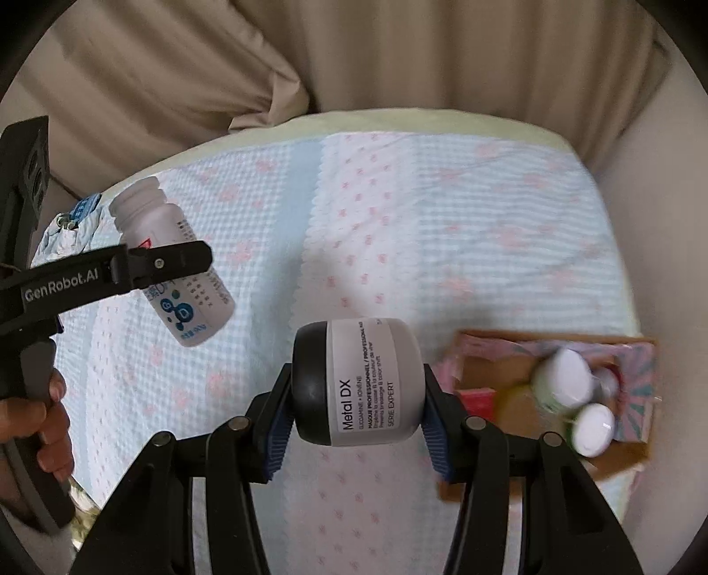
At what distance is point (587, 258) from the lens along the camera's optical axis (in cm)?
33.1

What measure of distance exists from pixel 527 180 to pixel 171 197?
78.0 centimetres

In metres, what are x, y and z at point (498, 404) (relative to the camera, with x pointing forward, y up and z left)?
(0.276, -0.125, -0.171)

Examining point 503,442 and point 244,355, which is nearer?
point 503,442

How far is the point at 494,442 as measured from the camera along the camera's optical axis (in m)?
0.062

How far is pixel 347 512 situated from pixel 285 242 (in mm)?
422

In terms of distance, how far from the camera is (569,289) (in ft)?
1.067

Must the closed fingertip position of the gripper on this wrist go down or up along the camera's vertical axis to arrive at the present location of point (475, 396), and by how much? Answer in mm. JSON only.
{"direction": "down", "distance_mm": 74}

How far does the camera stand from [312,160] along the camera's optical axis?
1.573 feet

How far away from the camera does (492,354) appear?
0.962 ft

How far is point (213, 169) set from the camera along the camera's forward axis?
0.525 meters

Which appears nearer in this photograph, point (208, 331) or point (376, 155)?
point (208, 331)

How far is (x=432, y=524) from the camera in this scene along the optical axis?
0.865 feet

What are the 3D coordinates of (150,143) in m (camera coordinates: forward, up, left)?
(0.535, 0.461, 0.605)

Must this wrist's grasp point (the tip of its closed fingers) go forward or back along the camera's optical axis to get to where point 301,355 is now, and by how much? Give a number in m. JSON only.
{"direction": "back", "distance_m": 0.029}

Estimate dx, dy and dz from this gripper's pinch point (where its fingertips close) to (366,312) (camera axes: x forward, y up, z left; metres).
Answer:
(0.245, 0.019, -0.015)

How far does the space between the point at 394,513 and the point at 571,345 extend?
0.309m

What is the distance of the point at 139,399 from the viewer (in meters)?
0.379

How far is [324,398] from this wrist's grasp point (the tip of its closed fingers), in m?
0.042

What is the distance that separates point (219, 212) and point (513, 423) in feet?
1.987

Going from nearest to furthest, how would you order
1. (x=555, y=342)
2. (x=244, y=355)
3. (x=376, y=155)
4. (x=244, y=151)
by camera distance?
(x=555, y=342), (x=244, y=355), (x=376, y=155), (x=244, y=151)

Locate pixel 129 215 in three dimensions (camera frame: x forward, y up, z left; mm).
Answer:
(117, 51, 137)

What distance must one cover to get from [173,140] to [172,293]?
2.557 feet

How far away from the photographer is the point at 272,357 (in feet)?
1.232

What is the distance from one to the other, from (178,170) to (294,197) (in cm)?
40.8

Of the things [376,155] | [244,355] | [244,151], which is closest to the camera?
[244,355]
